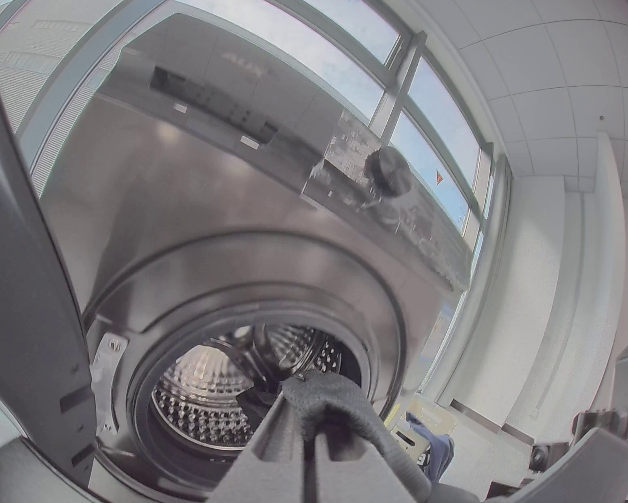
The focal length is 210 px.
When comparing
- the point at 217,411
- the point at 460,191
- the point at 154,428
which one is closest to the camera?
the point at 154,428

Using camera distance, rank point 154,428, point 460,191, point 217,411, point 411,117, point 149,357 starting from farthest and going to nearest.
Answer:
point 460,191
point 411,117
point 217,411
point 154,428
point 149,357

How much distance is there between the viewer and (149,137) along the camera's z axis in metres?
0.126

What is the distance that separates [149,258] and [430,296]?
1.174ft

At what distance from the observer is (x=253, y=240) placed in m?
0.180

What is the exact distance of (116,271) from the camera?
0.124 metres

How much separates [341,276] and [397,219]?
9.2cm

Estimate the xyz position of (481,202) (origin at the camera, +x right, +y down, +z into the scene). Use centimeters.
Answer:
(186.7, -57.4, 196.9)

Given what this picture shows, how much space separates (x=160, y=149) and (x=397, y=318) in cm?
32.9

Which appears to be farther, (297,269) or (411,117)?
(411,117)

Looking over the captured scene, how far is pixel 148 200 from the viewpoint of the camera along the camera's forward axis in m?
0.132

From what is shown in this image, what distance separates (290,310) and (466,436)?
2380 millimetres

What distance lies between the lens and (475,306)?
1712mm

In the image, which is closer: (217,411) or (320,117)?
(320,117)

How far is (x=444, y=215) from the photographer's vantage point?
0.989 feet

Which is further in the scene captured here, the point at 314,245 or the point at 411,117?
the point at 411,117

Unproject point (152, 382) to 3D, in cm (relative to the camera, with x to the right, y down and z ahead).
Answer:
(-15.1, 11.9, 14.0)

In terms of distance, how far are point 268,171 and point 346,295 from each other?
15.5 centimetres

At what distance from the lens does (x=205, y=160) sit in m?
0.148

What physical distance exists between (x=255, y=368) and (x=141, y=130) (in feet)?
1.792

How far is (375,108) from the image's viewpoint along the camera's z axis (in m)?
1.230

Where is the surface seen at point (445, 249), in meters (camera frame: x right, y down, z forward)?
(0.204, -0.006, 0.296)

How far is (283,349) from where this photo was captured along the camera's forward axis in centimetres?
53.9
